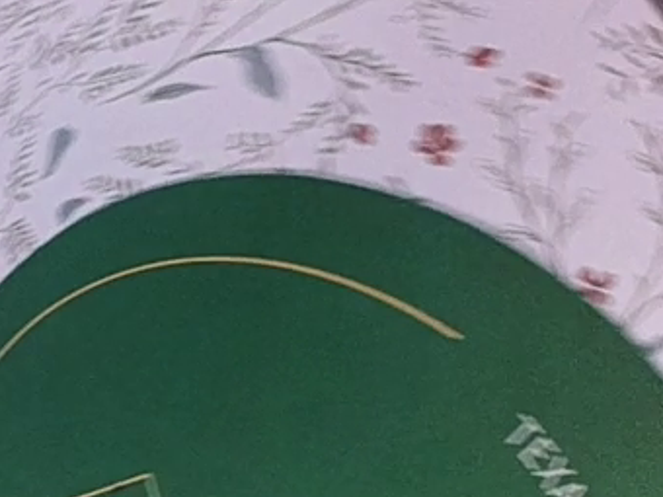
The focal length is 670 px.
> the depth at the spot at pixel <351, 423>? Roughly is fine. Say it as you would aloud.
nine inches
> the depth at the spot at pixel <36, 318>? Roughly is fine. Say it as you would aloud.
twelve inches
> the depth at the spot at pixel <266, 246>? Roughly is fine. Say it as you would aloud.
eleven inches
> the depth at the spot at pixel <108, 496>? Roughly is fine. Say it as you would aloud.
eleven inches
